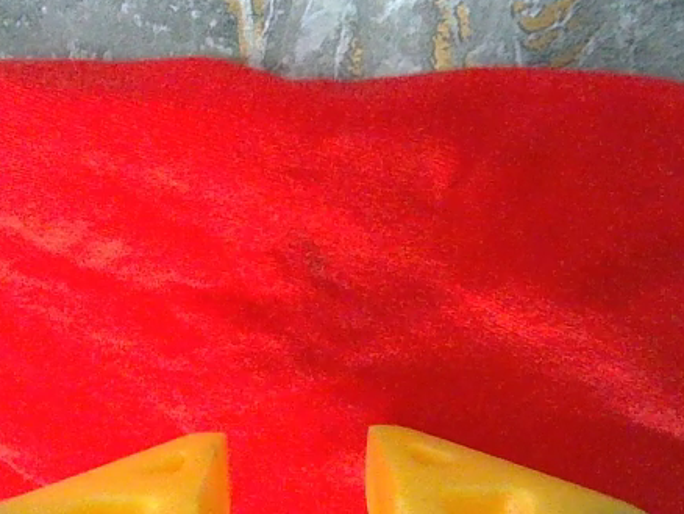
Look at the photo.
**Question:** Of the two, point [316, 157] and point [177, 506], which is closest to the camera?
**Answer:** Point [177, 506]

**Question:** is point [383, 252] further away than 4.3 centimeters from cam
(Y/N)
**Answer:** Y

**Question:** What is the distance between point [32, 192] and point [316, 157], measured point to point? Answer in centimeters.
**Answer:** 5.4 centimeters

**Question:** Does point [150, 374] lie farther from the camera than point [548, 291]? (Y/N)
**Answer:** Y

